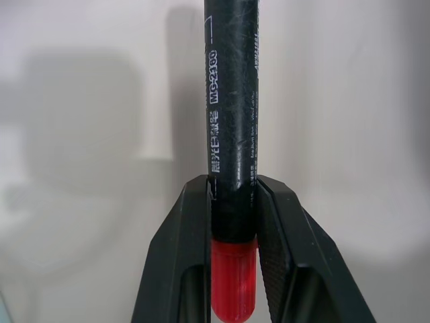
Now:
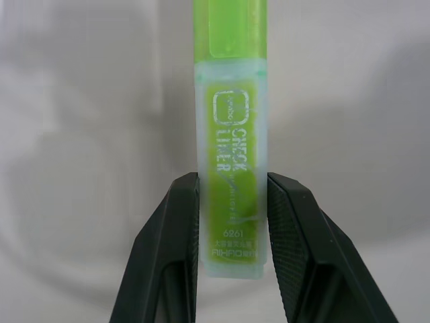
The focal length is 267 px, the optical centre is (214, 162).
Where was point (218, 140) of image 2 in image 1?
moved
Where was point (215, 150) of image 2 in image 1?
moved
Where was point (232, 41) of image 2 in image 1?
out of view
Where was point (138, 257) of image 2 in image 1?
on the gripper
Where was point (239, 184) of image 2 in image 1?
moved
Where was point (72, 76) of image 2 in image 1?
out of view
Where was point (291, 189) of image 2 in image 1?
on the gripper
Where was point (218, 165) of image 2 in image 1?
moved
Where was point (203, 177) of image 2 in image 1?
moved
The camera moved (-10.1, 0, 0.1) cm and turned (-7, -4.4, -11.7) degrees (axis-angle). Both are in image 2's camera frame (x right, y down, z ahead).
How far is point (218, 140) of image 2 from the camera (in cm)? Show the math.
Match in image 1: it moved, so can't triangulate
Depth by eye: about 8.9 cm
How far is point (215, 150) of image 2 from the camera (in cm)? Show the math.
Match in image 1: it moved, so can't triangulate
Depth by eye: about 8.9 cm
